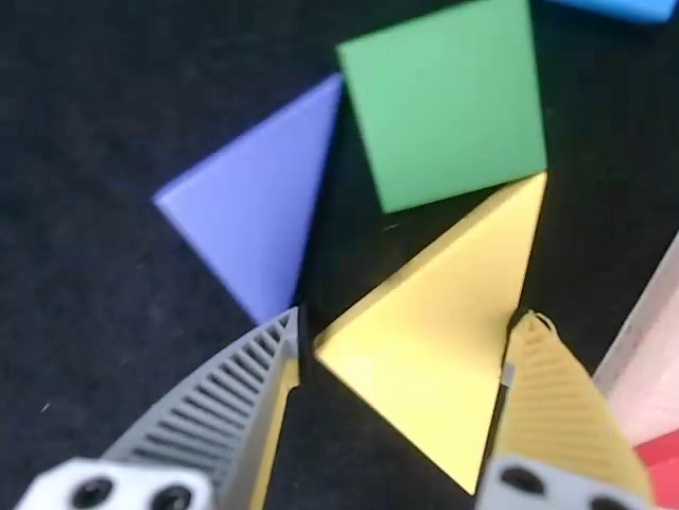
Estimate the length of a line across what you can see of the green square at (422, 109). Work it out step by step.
Physical size ≈ 3.5 cm
Opposite edges: (359, 128), (536, 77)
Size in the image = √((536 − 359)² + (128 − 77)²) = 184 px
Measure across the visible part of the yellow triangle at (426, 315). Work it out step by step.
Physical size ≈ 3.7 cm
Opposite edges: (360, 300), (505, 334)
Size in the image = √((505 − 360)² + (334 − 300)²) = 149 px
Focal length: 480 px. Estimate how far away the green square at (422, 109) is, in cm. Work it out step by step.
Distance from the camera = focal length × physical size / size in the image = 480 × 3.5 / 184 = 9.1 cm
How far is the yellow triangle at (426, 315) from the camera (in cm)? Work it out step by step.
Distance from the camera = focal length × physical size / size in the image = 480 × 3.7 / 149 = 11.9 cm
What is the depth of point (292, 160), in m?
0.104
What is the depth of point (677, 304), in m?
0.120
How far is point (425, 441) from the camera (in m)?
0.134
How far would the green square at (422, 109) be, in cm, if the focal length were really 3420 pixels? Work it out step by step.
Distance from the camera = focal length × physical size / size in the image = 3420 × 3.5 / 184 = 65.1 cm
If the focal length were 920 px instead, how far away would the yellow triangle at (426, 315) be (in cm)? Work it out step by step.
Distance from the camera = focal length × physical size / size in the image = 920 × 3.7 / 149 = 22.8 cm
